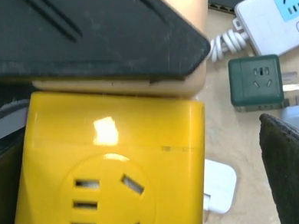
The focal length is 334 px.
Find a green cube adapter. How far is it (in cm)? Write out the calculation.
Location: (255, 80)
Endpoints: (230, 86), (295, 79)
Apparent size = sqrt((295 - 230)**2 + (86 - 79)**2) = 65 px
Real size ~ 7.8 cm
Distance from the camera = focal length * real size / apparent size = 334 * 7.8 / 65 = 40.1 cm
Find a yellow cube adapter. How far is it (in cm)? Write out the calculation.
Location: (108, 169)
Endpoints: (21, 169), (203, 173)
Apparent size = sqrt((203 - 21)**2 + (173 - 169)**2) = 182 px
Real size ~ 5.6 cm
Distance from the camera = focal length * real size / apparent size = 334 * 5.6 / 182 = 10.3 cm
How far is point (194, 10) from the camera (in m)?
0.105
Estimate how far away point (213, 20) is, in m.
0.469
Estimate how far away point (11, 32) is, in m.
0.092
